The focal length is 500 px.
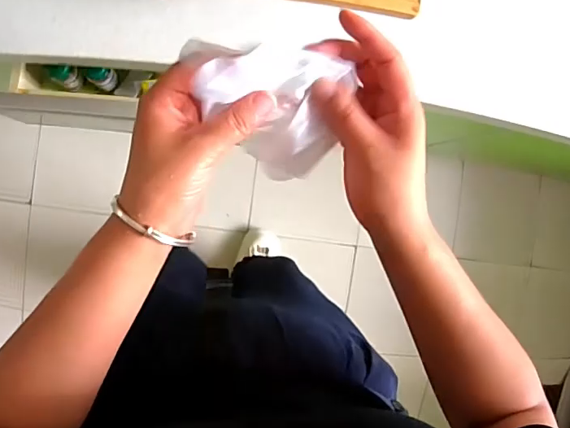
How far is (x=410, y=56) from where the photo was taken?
0.574 metres

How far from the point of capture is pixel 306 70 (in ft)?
0.954

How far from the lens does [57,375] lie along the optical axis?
0.954 ft

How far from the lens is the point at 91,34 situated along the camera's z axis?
0.532 m

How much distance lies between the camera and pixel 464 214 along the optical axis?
55.19 inches

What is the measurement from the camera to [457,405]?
1.198ft

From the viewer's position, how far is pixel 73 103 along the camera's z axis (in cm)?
64.7
